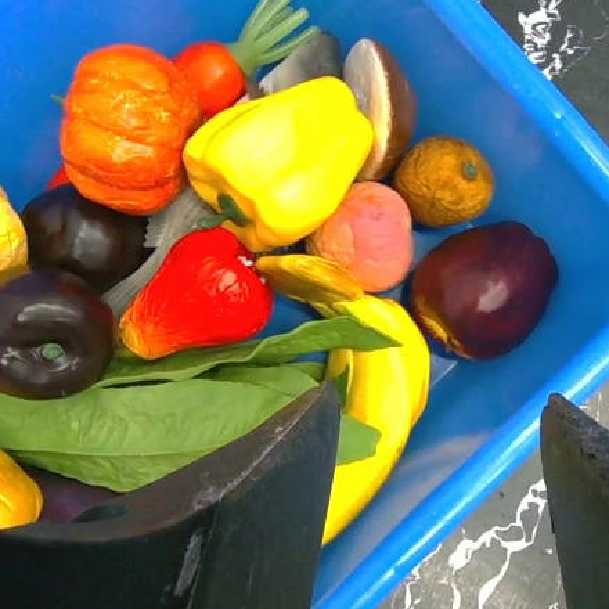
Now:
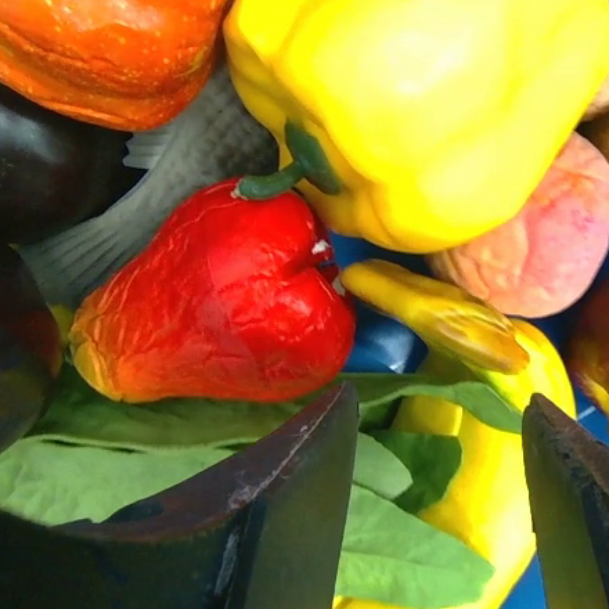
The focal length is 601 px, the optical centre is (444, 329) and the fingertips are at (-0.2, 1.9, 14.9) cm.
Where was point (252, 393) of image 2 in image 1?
[219, 335]
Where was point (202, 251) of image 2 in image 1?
[182, 261]
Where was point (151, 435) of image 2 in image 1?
[168, 373]
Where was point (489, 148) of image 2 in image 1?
[305, 178]
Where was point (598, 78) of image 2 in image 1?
[363, 145]
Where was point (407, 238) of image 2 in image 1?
[281, 233]
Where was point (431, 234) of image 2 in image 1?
[289, 226]
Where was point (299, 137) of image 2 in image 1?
[223, 199]
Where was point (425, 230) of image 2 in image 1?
[284, 224]
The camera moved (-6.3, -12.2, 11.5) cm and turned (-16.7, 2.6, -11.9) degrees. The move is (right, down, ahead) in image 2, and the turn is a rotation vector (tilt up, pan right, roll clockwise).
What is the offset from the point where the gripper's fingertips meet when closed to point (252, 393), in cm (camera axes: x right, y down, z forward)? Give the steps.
Same point in image 1: (219, 335)
Lens distortion: small
Without the rotation = (219, 335) rotated by (16.7, -2.6, 11.9) degrees = (197, 101)
Parallax in y = 101 - 393 = -292 px
Pixels from centre = 101 - 329 = -228 px
Depth = (focal length * move down - pixels from centre * move ahead) / parallax = (601 * (-12.2) - (-228) * 11.5) / (-292) = (-7332.2 - (-2622)) / (-292) = -4710.2 / (-292) = 16.1 cm
Right of the camera = (x - centre x) * depth / focal length = (252 - 444) * 16.1 / 601 = -5.1 cm
Down from the camera = (y - centre y) * depth / focal length = (393 - 329) * 16.1 / 601 = 1.7 cm
Offset = (right, down, depth) - fingertips = (-5.1, 1.7, 16.1) - (-0.2, 1.9, 14.9) = (-4.9, -0.2, 1.2) cm
Between the fingers? maybe
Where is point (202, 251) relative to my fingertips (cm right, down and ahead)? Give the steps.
Same point in image 1: (182, 261)
Lens distortion: small
Without the rotation = (182, 261) rotated by (16.7, -2.6, 11.9) degrees = (163, 5)
Parallax in y = 5 - 251 = -246 px
Pixels from centre = 5 - 329 = -324 px
Depth = (focal length * move down - pixels from centre * move ahead) / parallax = (601 * (-12.2) - (-324) * 11.5) / (-246) = (-7332.2 - (-3726)) / (-246) = -3606.2 / (-246) = 14.7 cm
Right of the camera = (x - centre x) * depth / focal length = (202 - 444) * 14.7 / 601 = -5.9 cm
Down from the camera = (y - centre y) * depth / focal length = (251 - 329) * 14.7 / 601 = -1.9 cm
Offset = (right, down, depth) - fingertips = (-5.9, -1.9, 14.7) - (-0.2, 1.9, 14.9) = (-5.7, -3.8, -0.2) cm
Between the fingers? no
